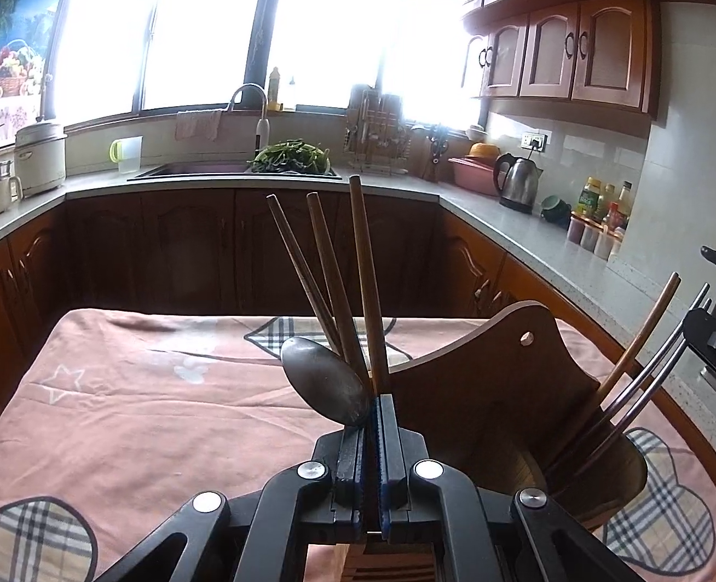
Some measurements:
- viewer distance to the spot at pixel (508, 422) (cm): 14.1
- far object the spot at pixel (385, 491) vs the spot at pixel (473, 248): spot at pixel (473, 248)
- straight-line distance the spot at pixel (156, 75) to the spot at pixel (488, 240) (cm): 189.2
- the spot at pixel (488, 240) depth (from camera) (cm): 88.3
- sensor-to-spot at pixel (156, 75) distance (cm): 134.9
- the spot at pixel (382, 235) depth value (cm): 121.9
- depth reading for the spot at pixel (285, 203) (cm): 110.8
